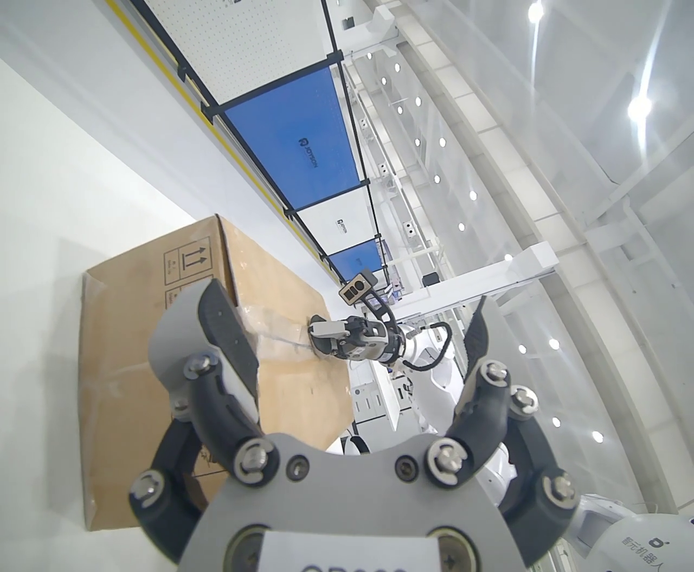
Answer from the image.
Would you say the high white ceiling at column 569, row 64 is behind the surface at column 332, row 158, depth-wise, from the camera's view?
yes
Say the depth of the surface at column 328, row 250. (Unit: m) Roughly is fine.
4.5m
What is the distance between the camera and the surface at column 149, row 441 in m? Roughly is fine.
0.2m
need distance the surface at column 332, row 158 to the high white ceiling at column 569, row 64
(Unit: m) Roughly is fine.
4.1m
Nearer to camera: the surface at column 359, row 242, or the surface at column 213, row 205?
the surface at column 213, row 205
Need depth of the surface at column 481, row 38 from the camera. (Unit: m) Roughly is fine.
4.7m
